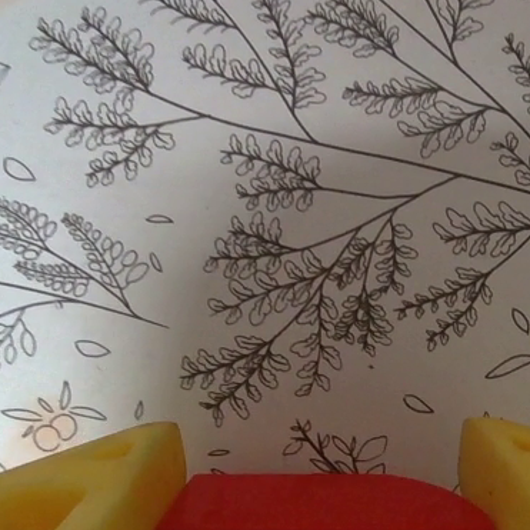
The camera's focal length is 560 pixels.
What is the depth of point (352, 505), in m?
0.084
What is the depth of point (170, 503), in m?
0.086
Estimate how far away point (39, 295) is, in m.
0.105
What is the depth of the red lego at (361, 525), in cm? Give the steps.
True size ≈ 4.8 cm
Edges: (159, 525), (493, 525)
Apparent size = 493 - 159 = 334 px
Depth = focal length · true size / apparent size = 560 · 4.8 / 334 = 8.0 cm
